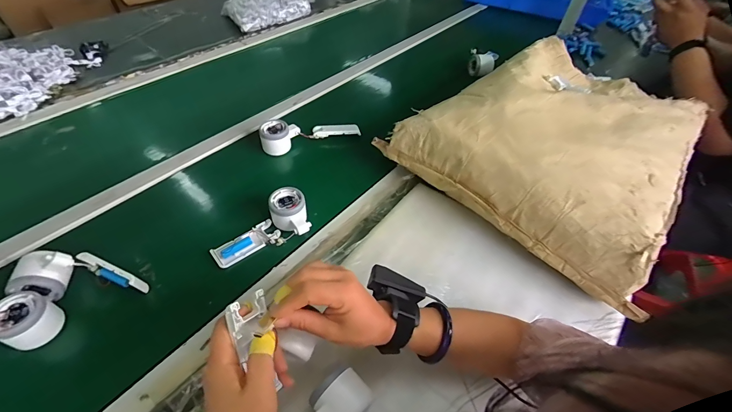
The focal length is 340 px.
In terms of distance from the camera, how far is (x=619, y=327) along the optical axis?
49.0 cm

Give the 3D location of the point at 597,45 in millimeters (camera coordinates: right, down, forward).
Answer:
(805, -555, 1169)

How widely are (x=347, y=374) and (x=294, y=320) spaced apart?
11.8 cm

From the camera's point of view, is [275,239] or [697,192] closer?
[275,239]

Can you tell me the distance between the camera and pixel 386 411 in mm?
408

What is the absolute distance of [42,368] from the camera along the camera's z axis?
44.1 cm

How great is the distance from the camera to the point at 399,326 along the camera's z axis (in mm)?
366

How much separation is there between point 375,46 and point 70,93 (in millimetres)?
1302

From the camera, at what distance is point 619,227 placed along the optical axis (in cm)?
47.2

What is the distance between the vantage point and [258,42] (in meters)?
1.03

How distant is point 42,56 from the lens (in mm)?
822

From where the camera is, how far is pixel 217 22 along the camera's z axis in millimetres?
1130

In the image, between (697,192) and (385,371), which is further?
(697,192)

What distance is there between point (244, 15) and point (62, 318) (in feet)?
3.10

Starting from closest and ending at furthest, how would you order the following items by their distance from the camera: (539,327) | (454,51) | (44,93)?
(539,327) → (44,93) → (454,51)

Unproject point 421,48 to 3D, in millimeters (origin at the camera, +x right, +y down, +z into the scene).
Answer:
(245, -703, 1499)

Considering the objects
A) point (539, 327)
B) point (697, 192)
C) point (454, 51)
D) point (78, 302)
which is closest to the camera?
point (539, 327)

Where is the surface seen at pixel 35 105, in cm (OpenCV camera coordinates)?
(-71.9, -21.8, 73.1)

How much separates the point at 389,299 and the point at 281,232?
0.25 meters

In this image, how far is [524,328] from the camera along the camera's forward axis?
397 mm

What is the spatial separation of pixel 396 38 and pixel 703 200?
4.075ft

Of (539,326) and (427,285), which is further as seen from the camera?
(427,285)

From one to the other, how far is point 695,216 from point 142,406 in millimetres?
1328
